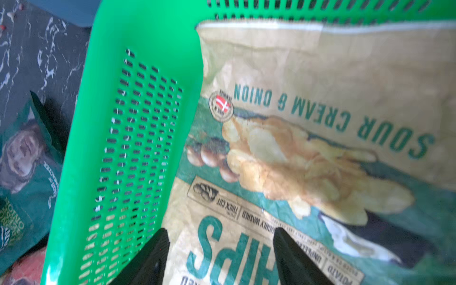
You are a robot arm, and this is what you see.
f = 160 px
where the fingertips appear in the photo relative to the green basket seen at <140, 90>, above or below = below
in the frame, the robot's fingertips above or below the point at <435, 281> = above
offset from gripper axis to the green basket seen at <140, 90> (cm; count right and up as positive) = -7.3, 6.4
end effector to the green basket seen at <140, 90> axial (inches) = 3.3
